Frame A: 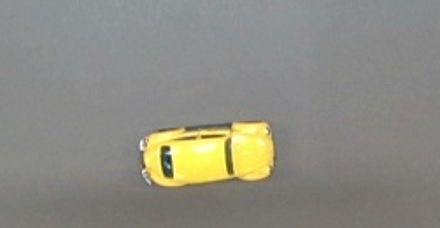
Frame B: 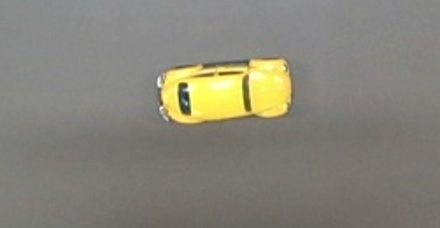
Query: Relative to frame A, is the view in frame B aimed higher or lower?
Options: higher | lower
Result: lower
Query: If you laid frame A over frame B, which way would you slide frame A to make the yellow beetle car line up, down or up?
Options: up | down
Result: up
